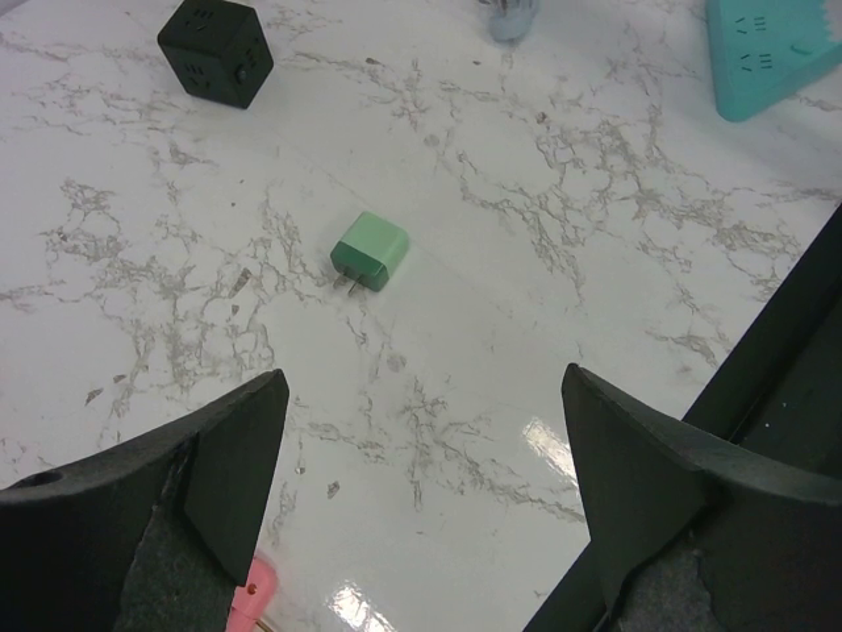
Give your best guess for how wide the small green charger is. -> Around 4.6 cm.
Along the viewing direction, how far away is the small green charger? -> Around 36.3 cm.
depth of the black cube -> Around 39.7 cm.
